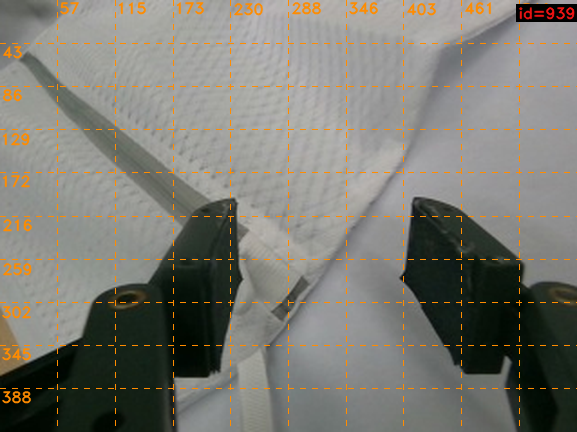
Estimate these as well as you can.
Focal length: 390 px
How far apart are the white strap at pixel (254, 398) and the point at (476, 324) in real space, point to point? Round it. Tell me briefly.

Estimated: 9cm.

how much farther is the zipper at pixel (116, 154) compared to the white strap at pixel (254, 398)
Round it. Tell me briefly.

by 8cm

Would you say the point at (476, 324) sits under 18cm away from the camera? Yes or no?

Yes.

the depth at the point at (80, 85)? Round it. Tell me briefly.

25cm, roughly.

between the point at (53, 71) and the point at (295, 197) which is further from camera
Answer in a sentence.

The point at (53, 71) lies farther out.

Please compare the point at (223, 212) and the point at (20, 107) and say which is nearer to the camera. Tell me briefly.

Closer: the point at (223, 212)

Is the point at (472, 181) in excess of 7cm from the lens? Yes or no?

Yes.

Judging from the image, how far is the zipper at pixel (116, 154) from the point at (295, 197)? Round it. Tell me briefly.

approx 11cm

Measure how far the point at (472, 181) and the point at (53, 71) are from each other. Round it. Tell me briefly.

About 28cm.

